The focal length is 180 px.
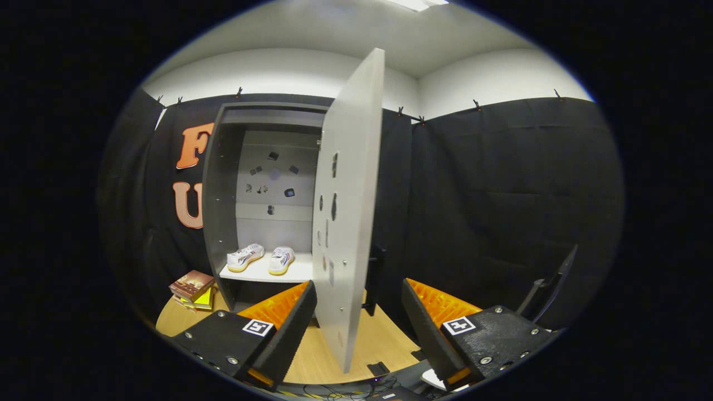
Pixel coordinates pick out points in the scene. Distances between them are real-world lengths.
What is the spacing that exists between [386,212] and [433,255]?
1.428 ft

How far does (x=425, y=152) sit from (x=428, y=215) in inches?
18.61

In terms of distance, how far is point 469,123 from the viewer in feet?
2.67

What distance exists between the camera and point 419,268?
113.2cm

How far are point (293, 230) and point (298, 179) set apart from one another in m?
0.25

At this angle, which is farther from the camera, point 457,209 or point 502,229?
point 457,209

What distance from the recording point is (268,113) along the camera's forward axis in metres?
0.44

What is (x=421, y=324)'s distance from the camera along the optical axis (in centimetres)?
8.6

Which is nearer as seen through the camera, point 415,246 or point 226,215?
point 226,215

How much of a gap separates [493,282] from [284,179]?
3.725 ft

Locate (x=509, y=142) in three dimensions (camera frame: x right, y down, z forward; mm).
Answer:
(716, -359, 604)

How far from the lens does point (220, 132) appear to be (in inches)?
14.90

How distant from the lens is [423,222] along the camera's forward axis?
1.13 metres

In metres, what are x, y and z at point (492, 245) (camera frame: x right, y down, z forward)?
(0.635, 0.212, 0.704)

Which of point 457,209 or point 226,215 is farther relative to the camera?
point 457,209

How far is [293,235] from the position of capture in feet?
2.48

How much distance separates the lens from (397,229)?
116.1 centimetres
